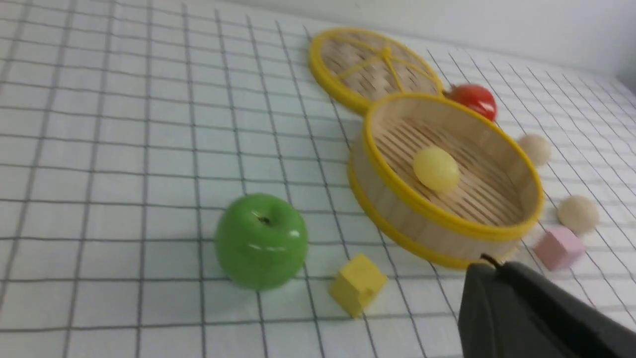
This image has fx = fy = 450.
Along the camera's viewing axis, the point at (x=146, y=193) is 43.6 cm out.
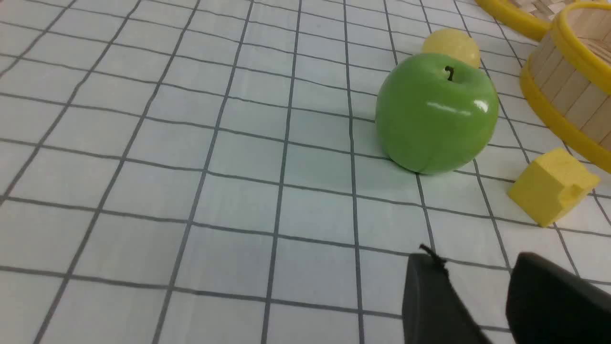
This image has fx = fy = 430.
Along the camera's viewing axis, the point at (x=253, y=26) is 40.1 cm out.
